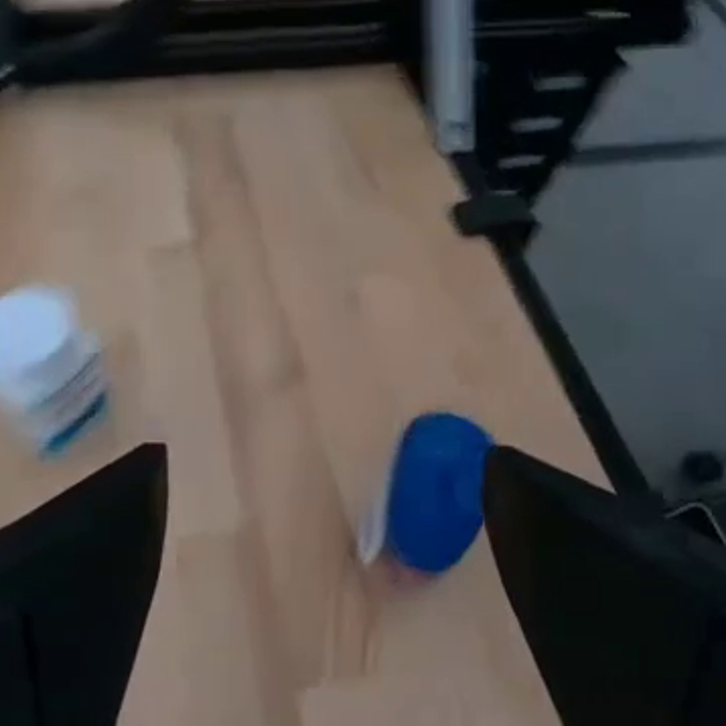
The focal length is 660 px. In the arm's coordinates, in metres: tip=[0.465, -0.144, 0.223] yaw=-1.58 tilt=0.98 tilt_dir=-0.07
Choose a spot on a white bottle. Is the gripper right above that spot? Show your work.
White bottle: pixel (41, 380)
Spot straight below the gripper: (263, 707)
Error right in the picture ≈ -0.104 m
Error up in the picture ≈ 0.116 m
Picture right, in the arm's axes = (cos(yaw), sin(yaw)) = (cos(-1.58), sin(-1.58)) = (-0.009, -1.000)
Picture up, in the arm's axes = (-sin(yaw), cos(yaw)) = (1.000, -0.009)
Move = error right * picture right + error up * picture up = -0.104 * (-0.009, -1.000) + 0.116 * (1.000, -0.009) = (0.117, 0.103) m
New position = tip + move = (0.465, -0.144) + (0.117, 0.103) = (0.582, -0.041) m
Length of the move = sqrt(0.117^2 + 0.103^2) = 0.156 m
Lined up (within 0.02 m)? 0.156 >= 0.02, so no
